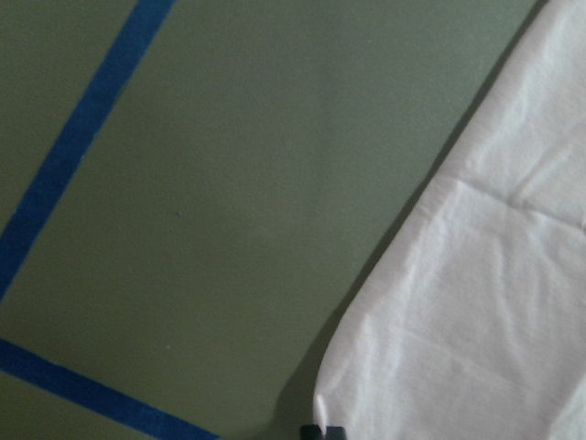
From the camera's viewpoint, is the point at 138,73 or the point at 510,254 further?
the point at 510,254

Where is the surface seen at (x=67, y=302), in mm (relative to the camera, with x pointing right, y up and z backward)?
(-79, -28, -148)

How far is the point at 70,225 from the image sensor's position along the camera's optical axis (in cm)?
14.6

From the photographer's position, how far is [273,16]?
14.9 cm

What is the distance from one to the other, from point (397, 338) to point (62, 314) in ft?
0.41

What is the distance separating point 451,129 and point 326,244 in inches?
2.58

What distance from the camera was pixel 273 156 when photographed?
15.3 cm

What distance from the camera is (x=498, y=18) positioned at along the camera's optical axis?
16.2 centimetres

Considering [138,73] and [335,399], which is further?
[335,399]

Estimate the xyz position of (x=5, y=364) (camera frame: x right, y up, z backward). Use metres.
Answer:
(-0.100, -0.049, -0.147)

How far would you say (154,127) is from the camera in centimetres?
14.6

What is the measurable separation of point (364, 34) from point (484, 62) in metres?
0.05

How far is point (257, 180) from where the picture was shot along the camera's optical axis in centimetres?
15.3

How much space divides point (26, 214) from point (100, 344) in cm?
5.1

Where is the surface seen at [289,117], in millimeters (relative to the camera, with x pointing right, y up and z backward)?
(-1, 38, -153)

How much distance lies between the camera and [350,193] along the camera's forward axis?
159 millimetres

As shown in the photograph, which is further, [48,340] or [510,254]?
[510,254]

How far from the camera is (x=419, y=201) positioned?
0.533ft

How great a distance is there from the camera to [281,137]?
0.503 ft

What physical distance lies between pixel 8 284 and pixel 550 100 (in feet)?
0.70

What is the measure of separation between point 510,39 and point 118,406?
20.2cm
